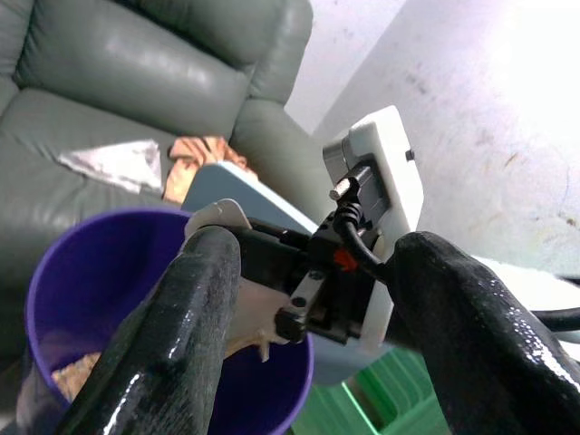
Are the camera and the surface at (4, 149) separated by more than 28 cm?
Answer:
yes
the surface at (42, 367) further than 20 cm from cam
Answer:
yes
Checking: how far is the surface at (516, 309) from the surface at (553, 248)?
Answer:
102 cm
